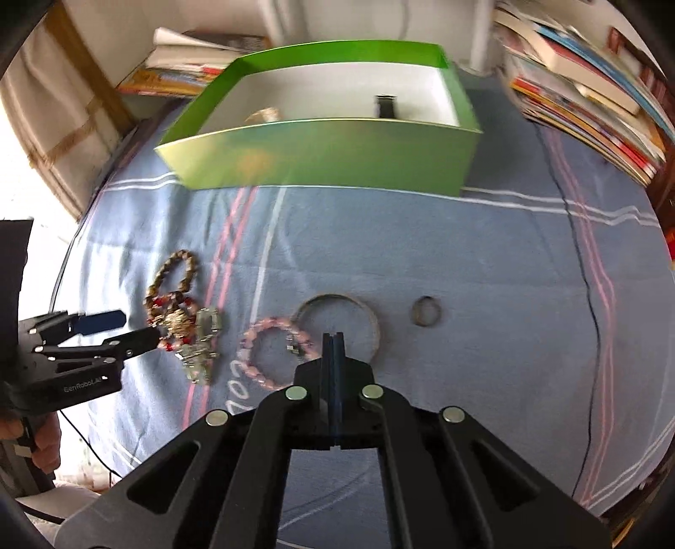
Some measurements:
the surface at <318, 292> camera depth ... 18.7 cm.
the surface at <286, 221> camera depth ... 21.4 cm.
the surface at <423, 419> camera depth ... 7.1 cm.
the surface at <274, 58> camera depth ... 25.6 cm.
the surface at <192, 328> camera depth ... 18.5 cm.
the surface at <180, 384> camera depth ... 17.1 cm.
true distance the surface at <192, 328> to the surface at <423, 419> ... 18.3 cm.
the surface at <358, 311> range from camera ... 17.8 cm.
